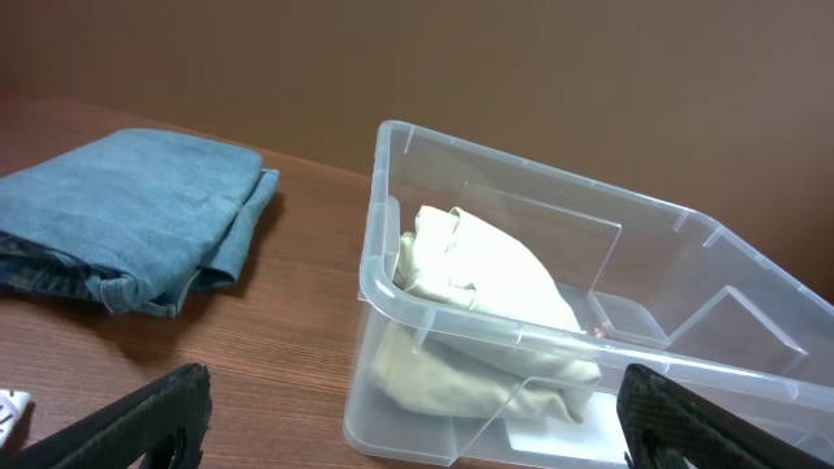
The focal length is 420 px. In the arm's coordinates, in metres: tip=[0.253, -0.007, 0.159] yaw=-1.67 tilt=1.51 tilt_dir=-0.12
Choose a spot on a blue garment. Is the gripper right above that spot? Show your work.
Blue garment: at (128, 215)
Where the gripper would land: below the picture
Error right in the picture ≈ -0.184 m
Error up in the picture ≈ 0.208 m
Picture right, in the arm's axes = (cos(yaw), sin(yaw)) = (cos(-1.67), sin(-1.67)) = (-0.099, -0.995)
Picture up, in the arm's axes = (-sin(yaw), cos(yaw)) = (0.995, -0.099)
Move = error right × picture right + error up × picture up = -0.184 × (-0.099, -0.995) + 0.208 × (0.995, -0.099) = (0.225, 0.162) m
New position = tip + move = (0.253, -0.007) + (0.225, 0.162) = (0.478, 0.155) m
Distance to move = √(0.225² + 0.162²) = 0.277 m
Lined up (within 0.02 m)? 0.277 ≥ 0.02, so no
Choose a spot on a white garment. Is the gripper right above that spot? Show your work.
White garment: at (467, 267)
Where the gripper would land: below the picture
Error right in the picture ≈ 0.071 m
Error up in the picture ≈ 0.214 m
Picture right, in the arm's axes = (cos(yaw), sin(yaw)) = (cos(-1.67), sin(-1.67)) = (-0.099, -0.995)
Picture up, in the arm's axes = (-sin(yaw), cos(yaw)) = (0.995, -0.099)
Move = error right × picture right + error up × picture up = 0.071 × (-0.099, -0.995) + 0.214 × (0.995, -0.099) = (0.206, -0.092) m
New position = tip + move = (0.253, -0.007) + (0.206, -0.092) = (0.459, -0.099) m
Distance to move = √(0.206² + (-0.092)²) = 0.226 m
Lined up (within 0.02 m)? 0.226 ≥ 0.02, so no
